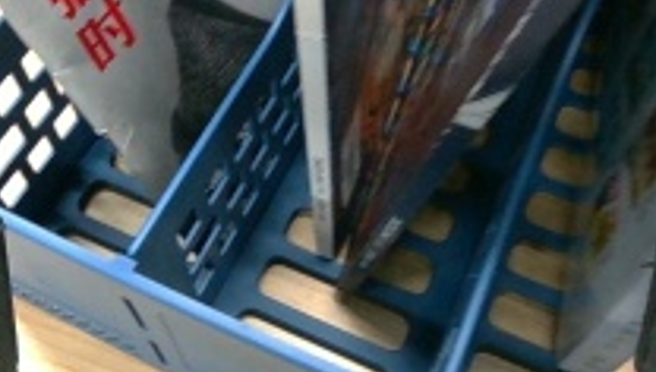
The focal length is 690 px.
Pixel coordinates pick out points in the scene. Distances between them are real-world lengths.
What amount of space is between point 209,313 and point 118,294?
33mm

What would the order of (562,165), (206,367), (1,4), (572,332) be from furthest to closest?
1. (562,165)
2. (572,332)
3. (206,367)
4. (1,4)

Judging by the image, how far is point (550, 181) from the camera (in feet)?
0.944

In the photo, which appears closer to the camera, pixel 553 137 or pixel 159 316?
pixel 159 316

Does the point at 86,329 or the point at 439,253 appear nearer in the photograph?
the point at 86,329

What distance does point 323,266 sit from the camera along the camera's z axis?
0.264 metres

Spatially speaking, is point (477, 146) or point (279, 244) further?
point (477, 146)

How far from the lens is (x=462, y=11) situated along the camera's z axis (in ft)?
0.739

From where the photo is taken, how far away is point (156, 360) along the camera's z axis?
232 mm

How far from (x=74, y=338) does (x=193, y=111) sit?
3.88 inches

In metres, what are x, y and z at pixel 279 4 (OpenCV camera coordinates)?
(-0.019, -0.068, 0.256)

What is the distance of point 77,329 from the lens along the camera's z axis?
25.0cm

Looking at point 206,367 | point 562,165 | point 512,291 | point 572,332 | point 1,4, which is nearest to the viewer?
point 1,4

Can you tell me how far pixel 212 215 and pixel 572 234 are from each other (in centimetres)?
13.7

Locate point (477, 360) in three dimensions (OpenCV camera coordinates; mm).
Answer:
(53, 63, 249)

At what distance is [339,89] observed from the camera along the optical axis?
192mm

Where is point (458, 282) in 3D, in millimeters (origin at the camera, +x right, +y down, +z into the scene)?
(48, 36, 262)

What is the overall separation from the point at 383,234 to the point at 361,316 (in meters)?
0.059

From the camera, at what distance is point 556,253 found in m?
0.272

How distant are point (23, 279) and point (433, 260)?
0.490 feet

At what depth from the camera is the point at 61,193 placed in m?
0.275

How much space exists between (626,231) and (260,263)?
0.127 m

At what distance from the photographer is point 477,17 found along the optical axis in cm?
18.8
